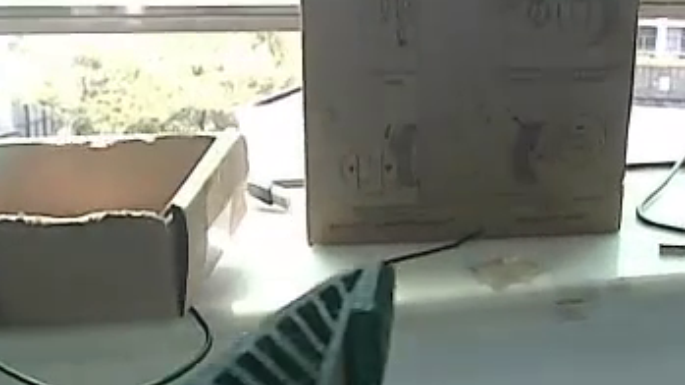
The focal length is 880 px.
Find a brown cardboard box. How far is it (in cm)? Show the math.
Location: (472, 18)
Opposite edges: (305, 68), (632, 68)
Span in the image = 632 - 305 = 327 px
Actual span ≈ 18.0 cm
Depth = focal length * actual span / span in the image = 880 * 18.0 / 327 = 48.4 cm
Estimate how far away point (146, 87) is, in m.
0.932
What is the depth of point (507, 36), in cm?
47.7
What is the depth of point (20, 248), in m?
0.374
